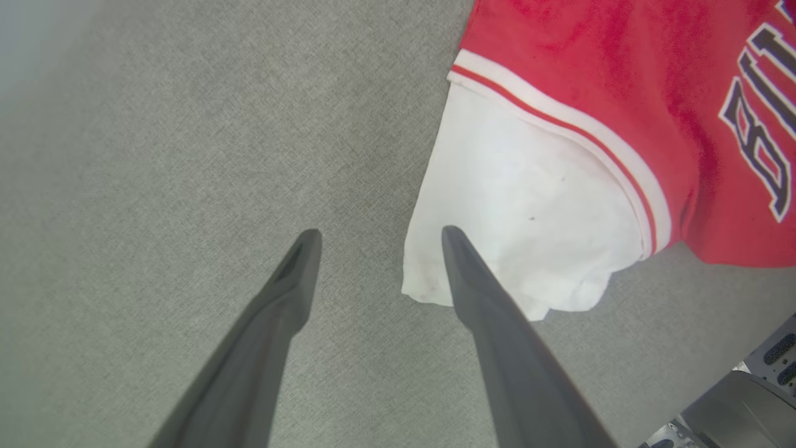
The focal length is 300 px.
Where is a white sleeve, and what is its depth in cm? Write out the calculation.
Position in the image: (515, 185)
Edges: (421, 187), (642, 254)
Apparent span = √((642 − 421)² + (254 − 187)²) = 231 px
Actual span ≈ 12.4 cm
Distance = focal length × actual span / apparent span = 300 × 12.4 / 231 = 16.1 cm
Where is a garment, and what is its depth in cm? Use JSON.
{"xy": [653, 79], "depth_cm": 15.8}
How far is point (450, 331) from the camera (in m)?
0.187
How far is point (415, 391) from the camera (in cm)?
19.1
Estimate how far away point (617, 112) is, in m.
0.159
